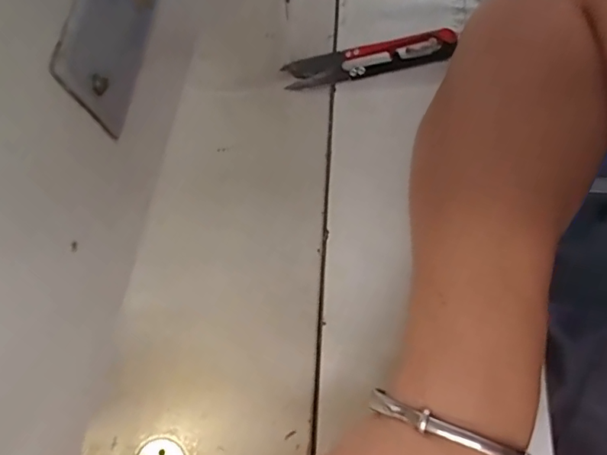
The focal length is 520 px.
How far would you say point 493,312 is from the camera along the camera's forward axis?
211 mm

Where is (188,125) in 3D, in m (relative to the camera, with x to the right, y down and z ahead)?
(-0.068, -0.060, 0.307)

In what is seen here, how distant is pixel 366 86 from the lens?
0.323 metres

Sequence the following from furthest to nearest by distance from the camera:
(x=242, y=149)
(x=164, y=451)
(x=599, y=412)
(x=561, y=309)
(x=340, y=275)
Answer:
(x=561, y=309), (x=599, y=412), (x=242, y=149), (x=340, y=275), (x=164, y=451)

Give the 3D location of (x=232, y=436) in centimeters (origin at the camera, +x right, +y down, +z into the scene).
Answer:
(-3.5, 10.2, 25.5)

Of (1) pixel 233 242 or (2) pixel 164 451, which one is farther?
(1) pixel 233 242

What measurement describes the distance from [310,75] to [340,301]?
142 millimetres

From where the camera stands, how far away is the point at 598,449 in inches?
15.10

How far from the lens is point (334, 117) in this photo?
0.316m

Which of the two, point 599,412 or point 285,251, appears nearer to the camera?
point 285,251

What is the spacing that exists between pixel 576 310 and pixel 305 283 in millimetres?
353

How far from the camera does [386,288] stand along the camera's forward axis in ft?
0.916

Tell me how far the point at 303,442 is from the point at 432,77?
22.7 cm

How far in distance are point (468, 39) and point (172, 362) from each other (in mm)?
225

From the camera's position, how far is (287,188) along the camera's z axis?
0.308m

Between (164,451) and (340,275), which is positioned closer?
(164,451)

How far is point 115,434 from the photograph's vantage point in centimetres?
25.6

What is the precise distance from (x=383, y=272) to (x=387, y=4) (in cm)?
19.2

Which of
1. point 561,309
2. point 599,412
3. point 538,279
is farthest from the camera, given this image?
point 561,309

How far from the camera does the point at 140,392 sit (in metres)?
0.264

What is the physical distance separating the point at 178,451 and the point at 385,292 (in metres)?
0.130

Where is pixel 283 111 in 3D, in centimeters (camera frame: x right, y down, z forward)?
(-1.2, -7.2, 32.4)

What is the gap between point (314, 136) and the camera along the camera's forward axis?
31.7 centimetres
